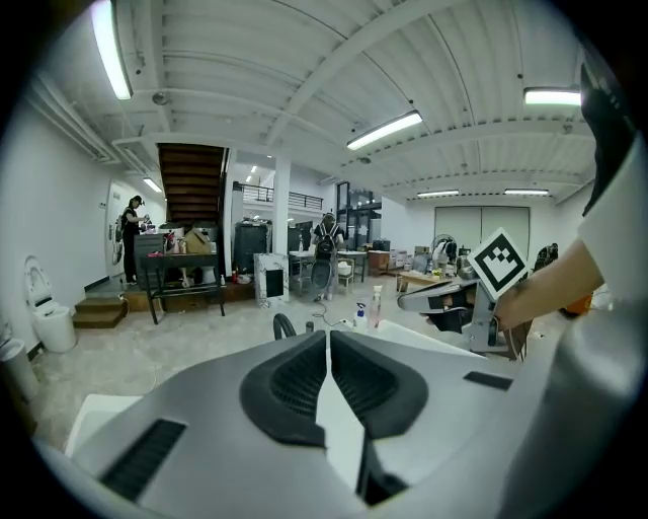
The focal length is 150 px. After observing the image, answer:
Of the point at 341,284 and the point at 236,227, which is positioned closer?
the point at 236,227

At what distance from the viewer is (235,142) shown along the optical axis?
1905 millimetres

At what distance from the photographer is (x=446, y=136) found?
1.56m

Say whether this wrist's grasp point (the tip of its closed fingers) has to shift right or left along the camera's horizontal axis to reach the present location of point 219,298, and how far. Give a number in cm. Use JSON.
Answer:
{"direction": "left", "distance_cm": 139.0}

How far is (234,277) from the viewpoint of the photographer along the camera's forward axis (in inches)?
90.85

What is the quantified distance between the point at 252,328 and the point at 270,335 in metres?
0.26

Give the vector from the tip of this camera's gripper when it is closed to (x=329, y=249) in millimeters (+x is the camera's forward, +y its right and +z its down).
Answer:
(2254, 76, -194)

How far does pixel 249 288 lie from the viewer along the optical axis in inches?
94.65

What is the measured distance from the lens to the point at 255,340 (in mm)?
1418

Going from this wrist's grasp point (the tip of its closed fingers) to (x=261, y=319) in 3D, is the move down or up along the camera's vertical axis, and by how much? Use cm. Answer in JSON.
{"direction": "down", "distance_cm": 73.9}

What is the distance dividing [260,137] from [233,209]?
1.73 metres

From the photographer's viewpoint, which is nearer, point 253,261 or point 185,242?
point 185,242

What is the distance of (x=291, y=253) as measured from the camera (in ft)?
9.56

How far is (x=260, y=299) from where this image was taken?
2.15 m

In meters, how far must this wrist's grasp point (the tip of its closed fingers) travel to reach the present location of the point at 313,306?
2.33

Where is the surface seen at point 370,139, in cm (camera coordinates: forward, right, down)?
(179.2, 64.8, -169.1)

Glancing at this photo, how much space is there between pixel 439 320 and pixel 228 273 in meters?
2.82

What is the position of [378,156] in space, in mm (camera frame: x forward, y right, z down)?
(2589, 1061, -2012)

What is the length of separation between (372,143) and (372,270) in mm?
3369

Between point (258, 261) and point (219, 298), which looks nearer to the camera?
point (219, 298)

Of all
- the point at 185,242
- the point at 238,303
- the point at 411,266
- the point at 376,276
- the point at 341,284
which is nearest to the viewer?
the point at 185,242

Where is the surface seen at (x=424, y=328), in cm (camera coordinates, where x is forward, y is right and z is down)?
(166.5, 129.5, 90.3)

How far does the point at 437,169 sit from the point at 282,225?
371.4cm

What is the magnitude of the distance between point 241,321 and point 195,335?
1.868 feet

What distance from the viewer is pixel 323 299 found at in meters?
2.64

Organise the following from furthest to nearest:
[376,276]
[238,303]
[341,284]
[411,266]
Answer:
[411,266] > [376,276] > [341,284] > [238,303]

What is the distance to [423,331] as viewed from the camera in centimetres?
160.0
